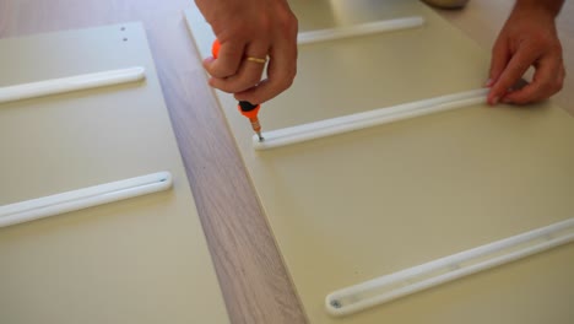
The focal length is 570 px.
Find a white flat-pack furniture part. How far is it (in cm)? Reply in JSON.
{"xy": [366, 120], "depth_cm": 76.3}
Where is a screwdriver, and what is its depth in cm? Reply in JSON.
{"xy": [244, 104], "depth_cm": 63.7}
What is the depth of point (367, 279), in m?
0.608
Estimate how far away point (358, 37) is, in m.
0.934
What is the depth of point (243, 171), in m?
0.722
